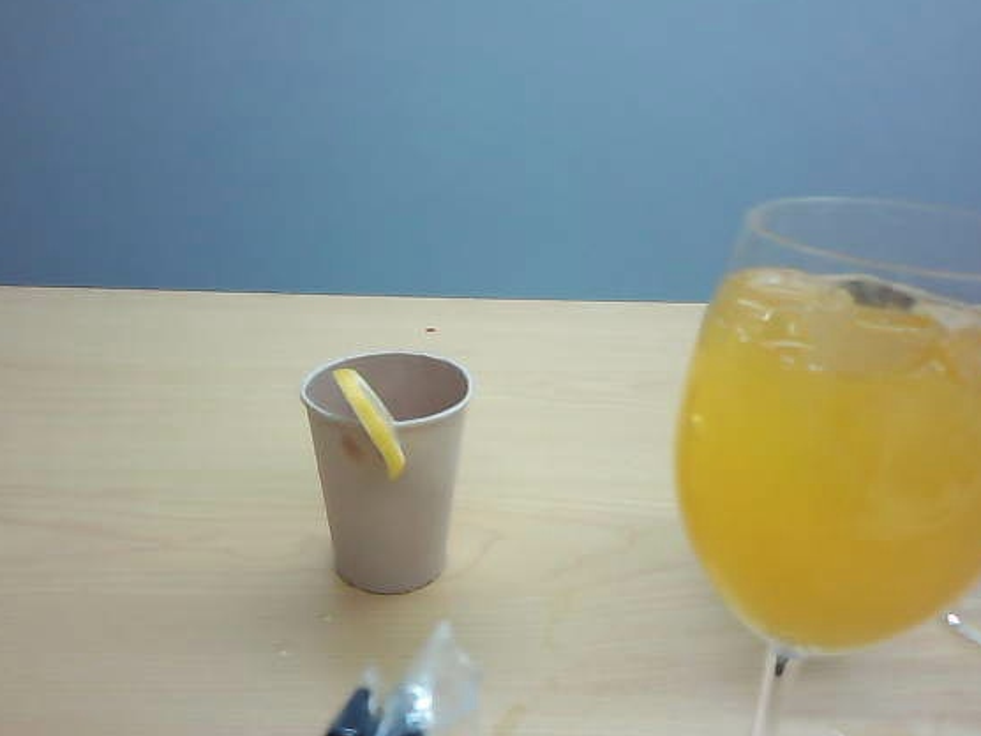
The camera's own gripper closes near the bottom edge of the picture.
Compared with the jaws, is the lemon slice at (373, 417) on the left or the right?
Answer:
For the lemon slice at (373, 417), it's left.
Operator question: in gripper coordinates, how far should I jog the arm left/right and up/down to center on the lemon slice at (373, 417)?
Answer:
Move 2.2 cm to the left and 6.5 cm down.
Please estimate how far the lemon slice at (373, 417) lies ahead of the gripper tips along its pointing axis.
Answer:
Roughly 18.4 cm.
